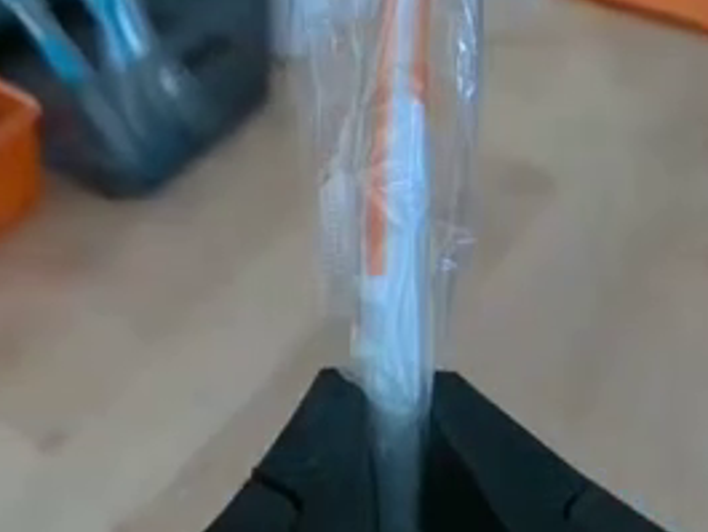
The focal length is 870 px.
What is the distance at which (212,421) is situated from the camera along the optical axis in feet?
1.12

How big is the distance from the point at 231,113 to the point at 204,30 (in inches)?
2.31

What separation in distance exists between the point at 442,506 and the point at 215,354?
0.29 metres

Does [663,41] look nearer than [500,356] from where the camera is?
No

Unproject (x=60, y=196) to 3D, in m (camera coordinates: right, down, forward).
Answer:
(-0.152, -0.036, 0.438)

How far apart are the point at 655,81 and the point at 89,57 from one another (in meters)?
0.31

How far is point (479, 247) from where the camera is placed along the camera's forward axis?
0.40m

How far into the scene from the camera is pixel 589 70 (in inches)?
19.24

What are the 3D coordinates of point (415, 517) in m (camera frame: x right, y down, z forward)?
(0.006, 0.027, 0.094)

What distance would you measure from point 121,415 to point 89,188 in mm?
143

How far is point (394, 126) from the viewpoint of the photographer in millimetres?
101

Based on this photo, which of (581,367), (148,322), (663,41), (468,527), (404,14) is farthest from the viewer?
(663,41)

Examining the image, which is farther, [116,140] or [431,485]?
[116,140]

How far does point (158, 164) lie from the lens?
427 mm

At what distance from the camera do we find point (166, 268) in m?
0.40

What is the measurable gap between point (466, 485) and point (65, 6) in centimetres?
52.9

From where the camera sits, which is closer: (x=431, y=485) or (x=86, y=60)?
(x=431, y=485)

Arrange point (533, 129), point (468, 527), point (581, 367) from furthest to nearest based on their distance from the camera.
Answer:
point (533, 129) > point (581, 367) > point (468, 527)

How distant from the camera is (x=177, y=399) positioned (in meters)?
0.35

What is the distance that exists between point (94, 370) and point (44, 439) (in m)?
0.04

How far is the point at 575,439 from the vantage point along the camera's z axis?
12.90 inches

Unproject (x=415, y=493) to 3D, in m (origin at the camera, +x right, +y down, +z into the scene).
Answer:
(0.006, 0.024, 0.093)

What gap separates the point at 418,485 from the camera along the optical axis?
0.09m
